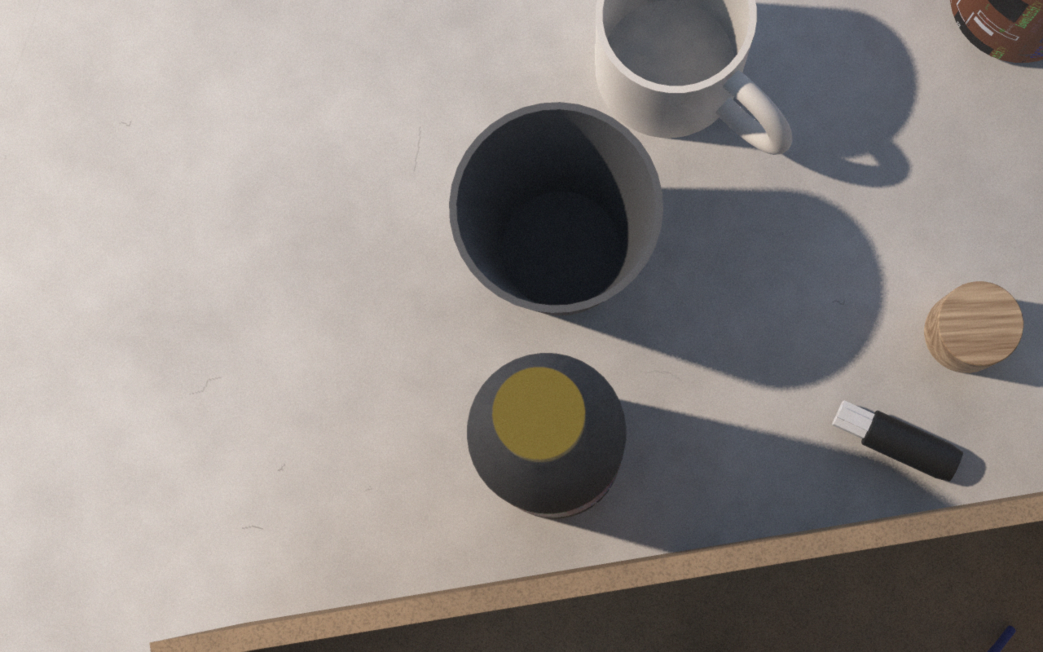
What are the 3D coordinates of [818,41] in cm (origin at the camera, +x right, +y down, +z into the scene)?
(13.8, -13.2, 81.8)

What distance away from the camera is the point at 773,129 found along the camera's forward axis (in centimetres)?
74.8

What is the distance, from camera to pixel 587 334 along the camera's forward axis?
805mm

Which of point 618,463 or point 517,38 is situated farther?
point 517,38

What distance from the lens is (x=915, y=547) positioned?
78.4 centimetres

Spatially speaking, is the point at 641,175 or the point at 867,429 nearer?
the point at 641,175

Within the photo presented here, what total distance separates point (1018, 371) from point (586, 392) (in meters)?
0.257

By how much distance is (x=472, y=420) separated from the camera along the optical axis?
65.8 cm

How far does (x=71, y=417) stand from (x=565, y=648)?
0.818 ft

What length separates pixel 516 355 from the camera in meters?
0.805

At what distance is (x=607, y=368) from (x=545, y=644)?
0.127m

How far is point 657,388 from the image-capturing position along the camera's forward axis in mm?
801

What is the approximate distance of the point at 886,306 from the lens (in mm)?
801

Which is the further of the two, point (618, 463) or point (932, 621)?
point (932, 621)

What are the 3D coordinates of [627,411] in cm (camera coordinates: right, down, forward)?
(4.8, 3.9, 80.0)

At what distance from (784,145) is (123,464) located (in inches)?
13.00

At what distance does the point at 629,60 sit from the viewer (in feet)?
2.678
